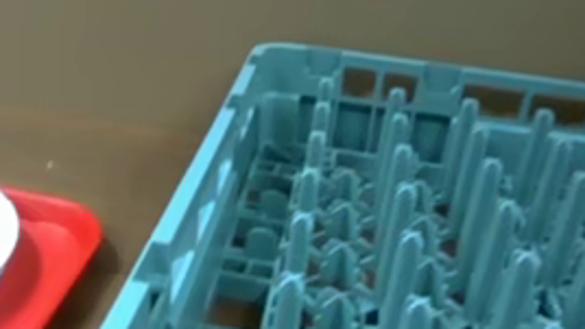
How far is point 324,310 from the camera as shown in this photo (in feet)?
1.288

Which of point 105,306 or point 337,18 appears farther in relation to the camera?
point 337,18

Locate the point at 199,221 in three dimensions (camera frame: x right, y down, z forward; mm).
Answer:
(-48, 29, 357)

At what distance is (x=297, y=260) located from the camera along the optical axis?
0.422 meters

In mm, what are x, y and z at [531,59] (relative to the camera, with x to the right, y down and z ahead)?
(189, -85, 587)

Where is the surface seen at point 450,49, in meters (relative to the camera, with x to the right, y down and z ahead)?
(0.126, -0.094, 0.588)

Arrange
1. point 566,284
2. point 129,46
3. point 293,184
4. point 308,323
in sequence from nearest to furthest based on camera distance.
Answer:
point 308,323
point 566,284
point 293,184
point 129,46

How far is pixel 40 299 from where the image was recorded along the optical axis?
40.1cm

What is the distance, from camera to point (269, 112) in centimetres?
58.2

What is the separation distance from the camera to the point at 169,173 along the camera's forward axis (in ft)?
1.868

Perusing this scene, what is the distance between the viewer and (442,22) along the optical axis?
1.903ft

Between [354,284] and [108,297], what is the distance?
0.485 feet

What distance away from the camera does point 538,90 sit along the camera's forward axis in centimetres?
57.8

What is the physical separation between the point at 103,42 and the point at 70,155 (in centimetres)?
11.1

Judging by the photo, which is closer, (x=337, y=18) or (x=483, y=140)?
(x=483, y=140)

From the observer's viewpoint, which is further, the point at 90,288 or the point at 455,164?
the point at 455,164

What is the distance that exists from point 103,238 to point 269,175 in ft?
0.453

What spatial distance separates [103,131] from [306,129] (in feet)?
0.603

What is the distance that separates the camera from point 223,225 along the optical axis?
0.431 metres

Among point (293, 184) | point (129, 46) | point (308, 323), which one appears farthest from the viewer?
point (129, 46)

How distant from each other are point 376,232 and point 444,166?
123 mm

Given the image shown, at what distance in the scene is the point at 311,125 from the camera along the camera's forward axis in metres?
0.590
